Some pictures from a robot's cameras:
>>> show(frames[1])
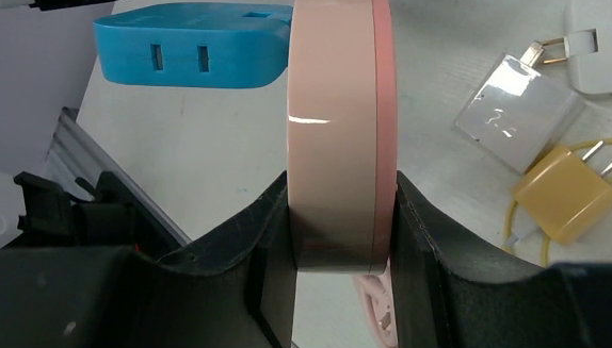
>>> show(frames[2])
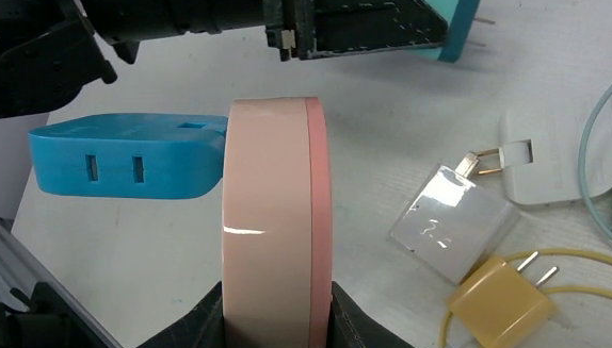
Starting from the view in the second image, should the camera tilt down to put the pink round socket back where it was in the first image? yes
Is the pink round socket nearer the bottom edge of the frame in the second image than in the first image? yes
